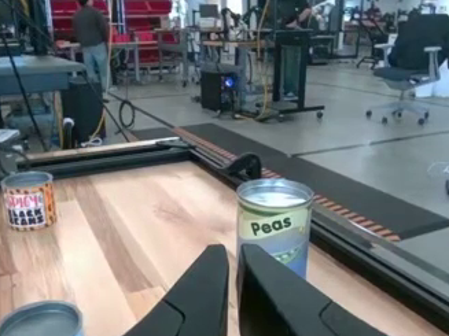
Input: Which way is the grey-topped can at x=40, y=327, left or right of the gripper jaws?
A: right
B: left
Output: B
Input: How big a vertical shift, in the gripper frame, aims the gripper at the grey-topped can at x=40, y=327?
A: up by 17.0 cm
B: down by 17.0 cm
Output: B
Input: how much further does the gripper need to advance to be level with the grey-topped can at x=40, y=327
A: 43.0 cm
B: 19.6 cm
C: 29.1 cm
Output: B
